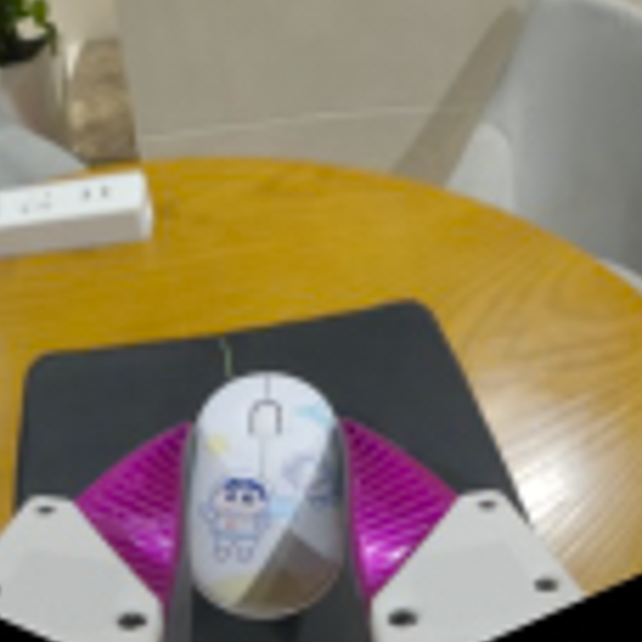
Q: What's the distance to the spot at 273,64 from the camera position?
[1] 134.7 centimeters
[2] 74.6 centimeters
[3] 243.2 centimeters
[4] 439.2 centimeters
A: [2] 74.6 centimeters
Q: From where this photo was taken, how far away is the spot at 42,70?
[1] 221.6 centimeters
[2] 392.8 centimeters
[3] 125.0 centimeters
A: [3] 125.0 centimeters
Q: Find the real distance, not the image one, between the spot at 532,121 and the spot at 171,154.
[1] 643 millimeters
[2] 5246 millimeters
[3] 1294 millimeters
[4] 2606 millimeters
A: [1] 643 millimeters
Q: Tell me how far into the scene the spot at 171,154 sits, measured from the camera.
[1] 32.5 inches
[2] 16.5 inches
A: [1] 32.5 inches
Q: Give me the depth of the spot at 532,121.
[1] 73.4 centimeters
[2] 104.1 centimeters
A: [1] 73.4 centimeters
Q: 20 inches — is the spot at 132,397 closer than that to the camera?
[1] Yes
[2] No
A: [1] Yes
